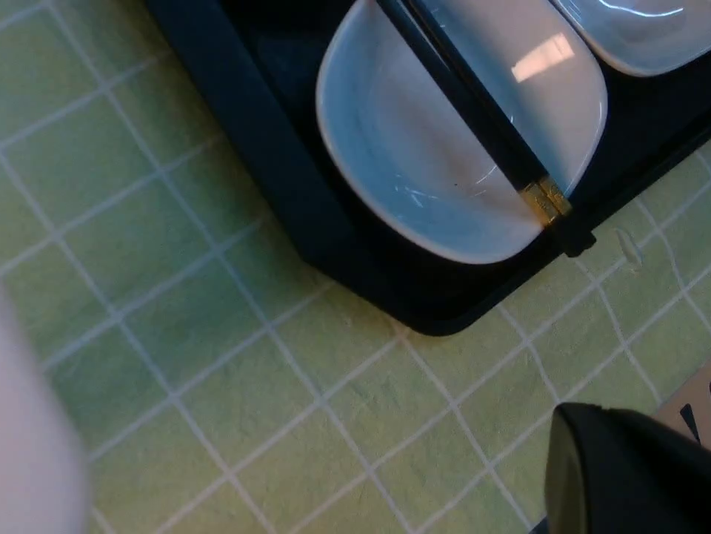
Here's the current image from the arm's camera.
Input: The spot at [543, 124] from the spot at [288, 445], distance?
A) 49 mm B) 78 mm C) 122 mm D) 192 mm
Output: D
Input: Please give distance of the spot at [38, 446] from the spot at [524, 297].
A) 243 mm B) 348 mm
Output: A
Input: Estimate the distance that separates the spot at [118, 132] and the spot at [625, 280].
A) 252 mm B) 362 mm
Output: A
Input: How far away does the spot at [524, 297] sit from the point where this was shot?
A) 697 mm B) 326 mm
Output: B
